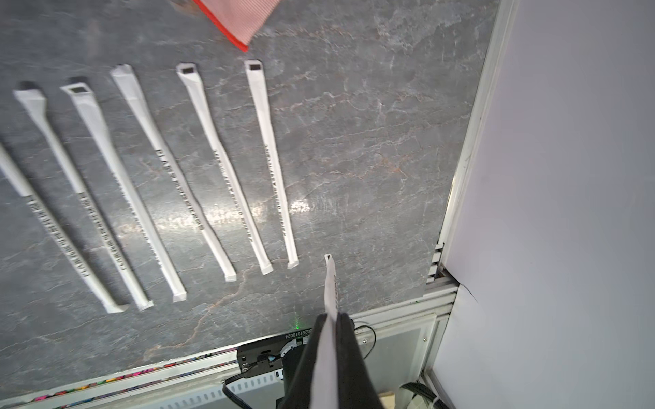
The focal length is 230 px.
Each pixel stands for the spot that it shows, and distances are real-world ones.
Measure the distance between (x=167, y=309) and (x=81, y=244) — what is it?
4.61 inches

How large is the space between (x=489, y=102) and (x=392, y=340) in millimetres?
431

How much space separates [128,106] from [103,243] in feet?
0.460

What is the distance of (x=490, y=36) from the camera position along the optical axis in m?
0.262

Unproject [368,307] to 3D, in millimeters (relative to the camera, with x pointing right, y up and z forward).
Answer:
(70, -178, 405)

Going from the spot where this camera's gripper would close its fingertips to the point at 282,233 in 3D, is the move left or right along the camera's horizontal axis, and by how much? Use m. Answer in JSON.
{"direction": "left", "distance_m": 0.060}

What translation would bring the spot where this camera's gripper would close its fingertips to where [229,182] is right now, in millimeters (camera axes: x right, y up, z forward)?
(-108, 67, 152)

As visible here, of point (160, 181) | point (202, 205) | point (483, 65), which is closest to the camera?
point (160, 181)

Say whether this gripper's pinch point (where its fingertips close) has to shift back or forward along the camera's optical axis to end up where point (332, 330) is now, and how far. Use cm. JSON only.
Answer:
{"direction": "back", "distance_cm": 1.8}

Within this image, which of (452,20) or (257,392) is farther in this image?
(257,392)

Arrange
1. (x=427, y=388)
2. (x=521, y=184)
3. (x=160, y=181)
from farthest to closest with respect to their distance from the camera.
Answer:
(x=427, y=388), (x=521, y=184), (x=160, y=181)

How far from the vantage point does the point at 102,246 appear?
0.245 m

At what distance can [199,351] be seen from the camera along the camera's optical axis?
1.127 ft

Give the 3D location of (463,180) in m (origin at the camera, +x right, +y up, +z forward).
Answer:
(0.207, 0.026, 0.353)

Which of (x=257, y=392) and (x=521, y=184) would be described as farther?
(x=257, y=392)

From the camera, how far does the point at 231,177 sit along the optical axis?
0.247 meters

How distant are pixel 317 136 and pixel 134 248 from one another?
0.234 meters

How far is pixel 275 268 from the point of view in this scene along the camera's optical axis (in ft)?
1.035

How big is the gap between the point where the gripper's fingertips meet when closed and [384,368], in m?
0.522

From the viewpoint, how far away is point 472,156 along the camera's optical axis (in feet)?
1.116

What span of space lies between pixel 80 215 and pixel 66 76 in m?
0.120

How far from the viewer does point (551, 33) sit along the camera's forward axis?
0.826 ft

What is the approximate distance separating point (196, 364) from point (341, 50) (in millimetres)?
451

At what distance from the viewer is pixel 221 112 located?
222 mm

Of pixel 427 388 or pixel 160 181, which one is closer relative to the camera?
pixel 160 181

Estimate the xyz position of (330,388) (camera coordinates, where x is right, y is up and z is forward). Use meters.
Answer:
(0.000, -0.046, 0.060)

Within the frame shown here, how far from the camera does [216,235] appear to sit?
10.74 inches
